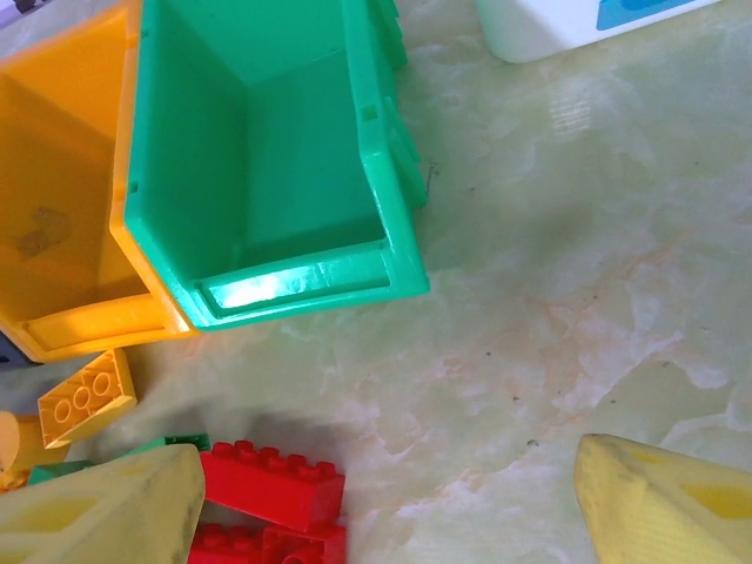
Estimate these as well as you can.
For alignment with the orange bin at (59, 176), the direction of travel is left.
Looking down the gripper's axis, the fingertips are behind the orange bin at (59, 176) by 22.6 cm.
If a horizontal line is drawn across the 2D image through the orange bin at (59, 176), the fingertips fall below it.
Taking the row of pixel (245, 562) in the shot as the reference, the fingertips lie above it.
